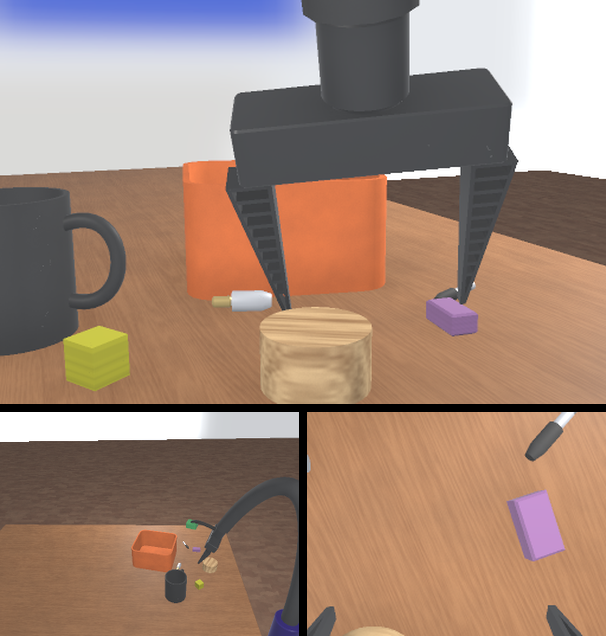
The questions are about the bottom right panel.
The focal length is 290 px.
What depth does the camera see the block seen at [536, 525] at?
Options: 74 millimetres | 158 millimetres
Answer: 158 millimetres
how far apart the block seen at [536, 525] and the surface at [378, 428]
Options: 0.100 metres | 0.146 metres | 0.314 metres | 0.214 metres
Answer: 0.100 metres
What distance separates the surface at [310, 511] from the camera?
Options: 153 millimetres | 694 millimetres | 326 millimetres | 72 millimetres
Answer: 153 millimetres
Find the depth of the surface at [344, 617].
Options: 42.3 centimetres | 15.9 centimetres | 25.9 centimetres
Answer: 15.9 centimetres
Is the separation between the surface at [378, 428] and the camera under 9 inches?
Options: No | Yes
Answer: Yes
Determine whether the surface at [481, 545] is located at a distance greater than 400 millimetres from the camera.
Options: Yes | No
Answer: No
